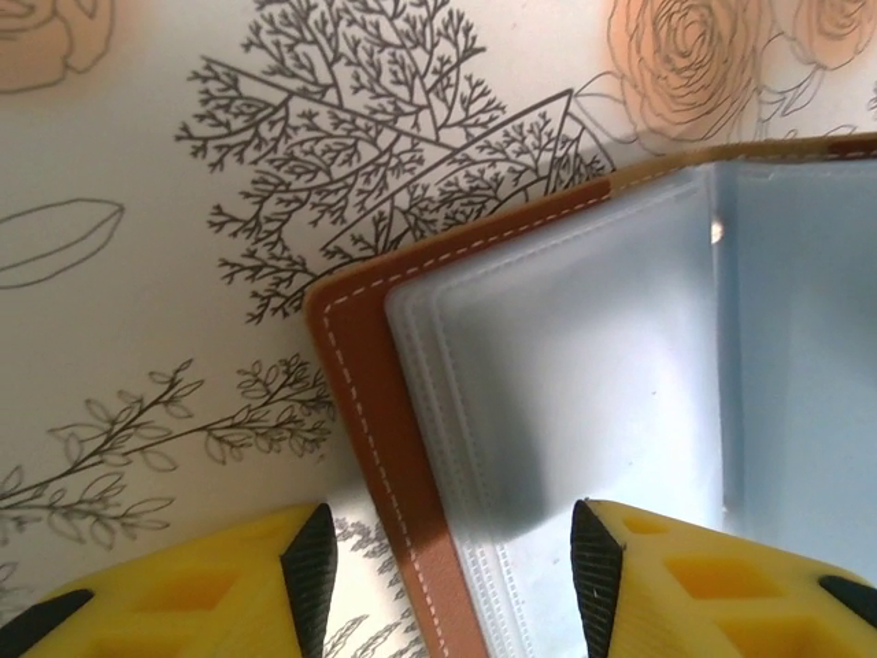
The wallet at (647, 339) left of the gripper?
nope
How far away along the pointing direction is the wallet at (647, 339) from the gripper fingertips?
2.4 cm
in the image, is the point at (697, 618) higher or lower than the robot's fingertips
lower
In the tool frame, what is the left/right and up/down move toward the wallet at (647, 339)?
right: 3.8 cm; up: 2.4 cm
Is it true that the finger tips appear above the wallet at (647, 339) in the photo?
nope
